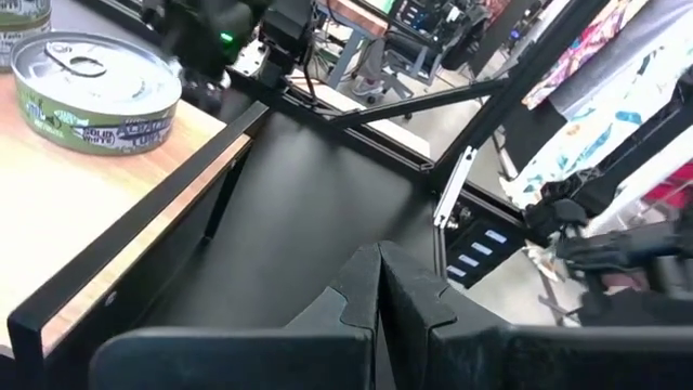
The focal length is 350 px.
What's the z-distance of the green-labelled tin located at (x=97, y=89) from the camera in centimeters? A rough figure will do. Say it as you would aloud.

twenty-one centimetres

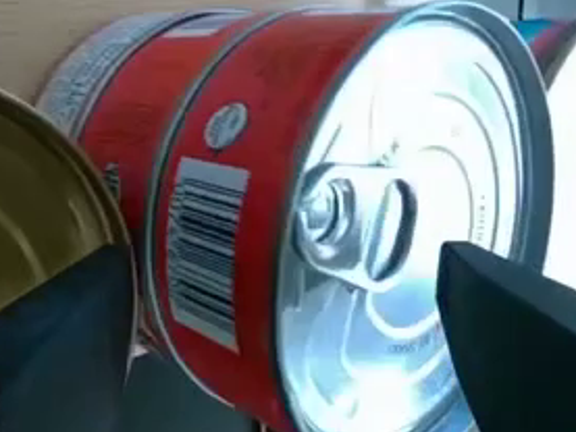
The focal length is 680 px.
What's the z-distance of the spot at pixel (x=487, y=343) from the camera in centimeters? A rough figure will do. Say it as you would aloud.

nine centimetres

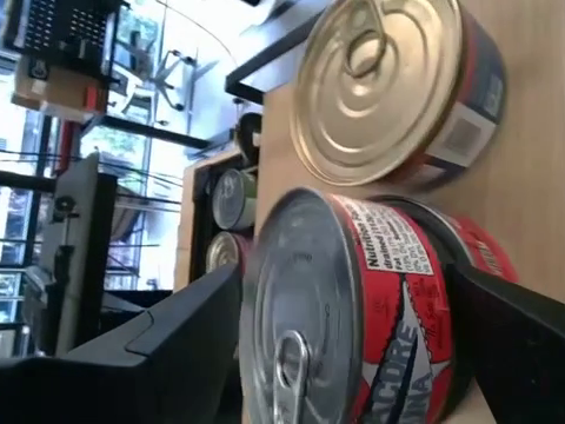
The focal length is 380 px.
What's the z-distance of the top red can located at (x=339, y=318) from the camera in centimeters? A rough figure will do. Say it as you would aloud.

nine centimetres

